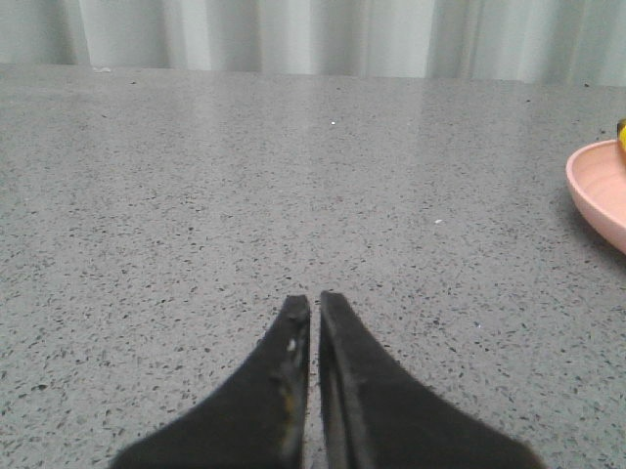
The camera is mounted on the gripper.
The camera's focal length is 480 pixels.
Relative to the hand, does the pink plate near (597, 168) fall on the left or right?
Right
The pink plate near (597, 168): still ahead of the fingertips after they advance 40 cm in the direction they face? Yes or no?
No
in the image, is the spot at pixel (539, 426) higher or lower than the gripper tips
Lower
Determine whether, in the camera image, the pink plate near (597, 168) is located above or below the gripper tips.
Above
